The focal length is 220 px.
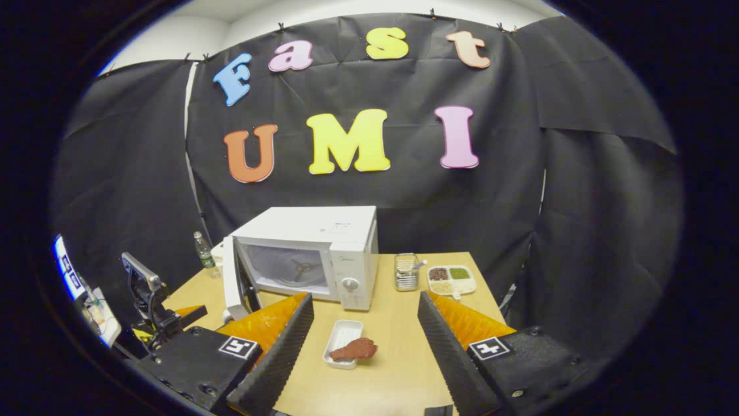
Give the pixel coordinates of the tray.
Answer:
(339, 332)

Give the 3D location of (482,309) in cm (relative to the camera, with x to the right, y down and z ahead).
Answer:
(33.3, 33.1, 48.3)

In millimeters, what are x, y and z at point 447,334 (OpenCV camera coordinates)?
(40, 72, 83)

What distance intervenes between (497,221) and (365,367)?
861mm

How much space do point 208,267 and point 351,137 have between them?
879 millimetres

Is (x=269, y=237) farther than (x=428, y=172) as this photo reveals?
No

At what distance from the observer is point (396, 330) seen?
0.465m

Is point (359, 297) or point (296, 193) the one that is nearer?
point (359, 297)

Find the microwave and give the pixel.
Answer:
(338, 234)

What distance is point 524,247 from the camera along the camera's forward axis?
86.4 cm

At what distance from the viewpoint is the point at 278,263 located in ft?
2.153

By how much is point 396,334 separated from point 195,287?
83.0 cm

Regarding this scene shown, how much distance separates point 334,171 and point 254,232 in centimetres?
49.0

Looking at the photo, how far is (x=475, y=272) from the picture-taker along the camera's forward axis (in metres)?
0.668

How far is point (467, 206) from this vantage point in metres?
0.867

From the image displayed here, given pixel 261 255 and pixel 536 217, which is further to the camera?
pixel 536 217

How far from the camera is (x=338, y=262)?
0.480m

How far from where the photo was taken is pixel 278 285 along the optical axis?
620 mm

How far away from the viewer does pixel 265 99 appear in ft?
2.682
